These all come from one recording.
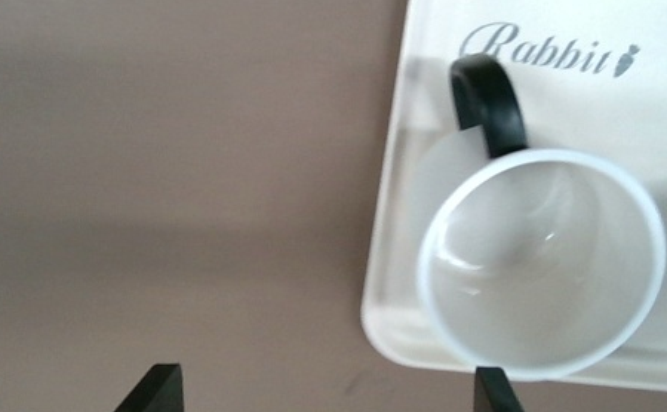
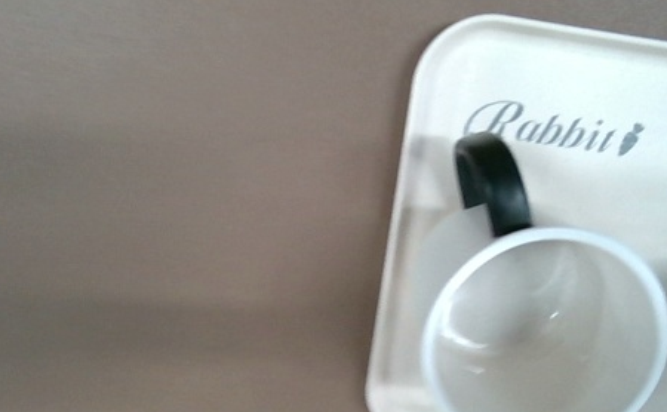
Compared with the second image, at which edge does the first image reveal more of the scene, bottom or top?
bottom
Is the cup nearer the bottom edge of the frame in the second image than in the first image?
yes
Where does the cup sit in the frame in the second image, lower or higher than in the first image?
lower
